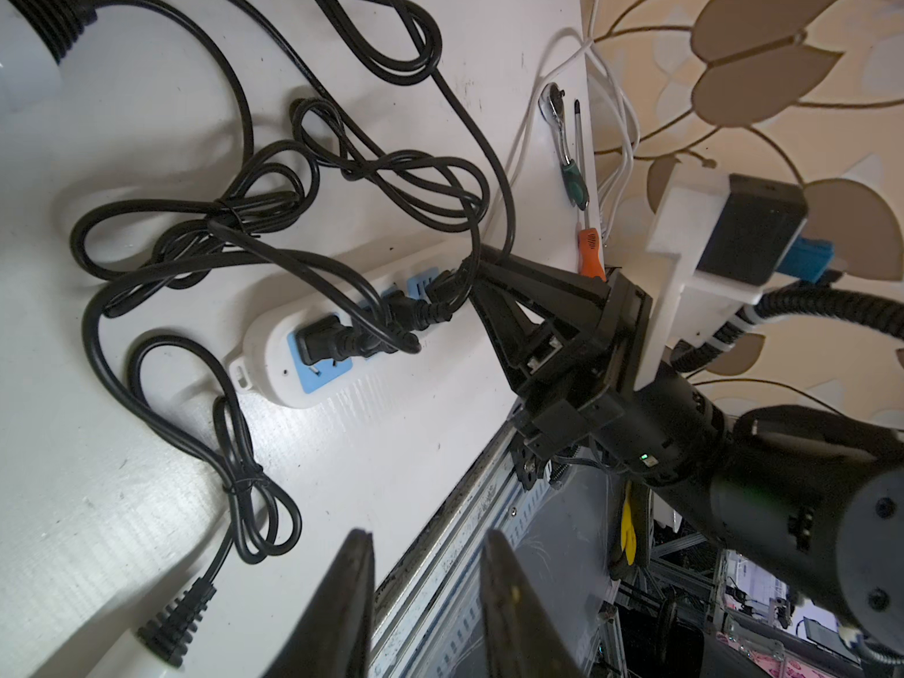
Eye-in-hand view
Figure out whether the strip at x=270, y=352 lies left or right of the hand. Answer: Left!
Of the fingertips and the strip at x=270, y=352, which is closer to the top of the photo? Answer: The strip at x=270, y=352 is nearer the top of the photo than the fingertips.
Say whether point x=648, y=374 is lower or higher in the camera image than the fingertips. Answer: Point x=648, y=374 is higher in the camera image.
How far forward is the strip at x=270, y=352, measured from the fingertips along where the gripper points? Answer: Close to 10 centimeters.
